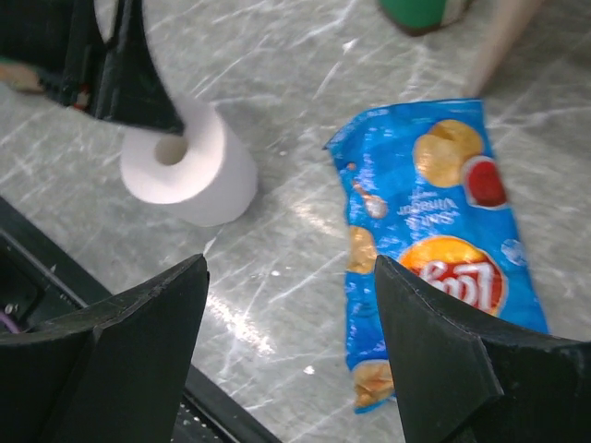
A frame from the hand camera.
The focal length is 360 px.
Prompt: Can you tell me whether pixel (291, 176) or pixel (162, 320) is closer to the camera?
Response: Pixel (162, 320)

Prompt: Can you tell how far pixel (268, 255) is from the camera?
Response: Roughly 16.1 inches

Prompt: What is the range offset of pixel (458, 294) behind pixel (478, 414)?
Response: Roughly 10.4 inches

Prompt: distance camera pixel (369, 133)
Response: Roughly 14.6 inches

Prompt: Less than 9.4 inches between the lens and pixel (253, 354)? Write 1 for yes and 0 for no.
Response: 0

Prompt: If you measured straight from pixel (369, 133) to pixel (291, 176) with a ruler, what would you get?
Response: Roughly 4.2 inches

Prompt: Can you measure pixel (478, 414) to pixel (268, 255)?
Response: Roughly 13.9 inches

